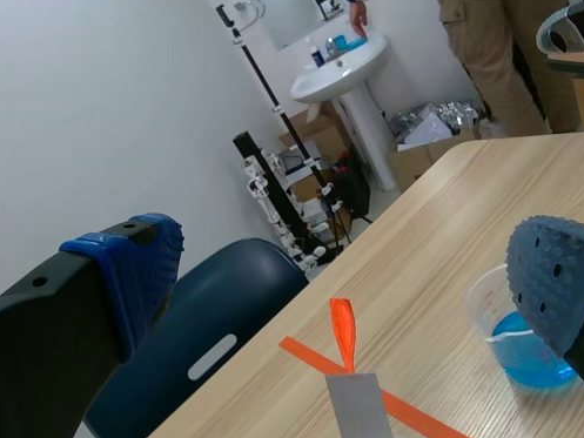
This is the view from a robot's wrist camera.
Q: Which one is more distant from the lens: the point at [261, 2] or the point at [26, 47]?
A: I'd go with the point at [261, 2].
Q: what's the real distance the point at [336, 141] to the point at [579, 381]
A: 217 cm
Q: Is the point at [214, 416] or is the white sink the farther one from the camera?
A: I think the white sink.
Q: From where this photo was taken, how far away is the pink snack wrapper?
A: I don't see any pink snack wrapper in this image.
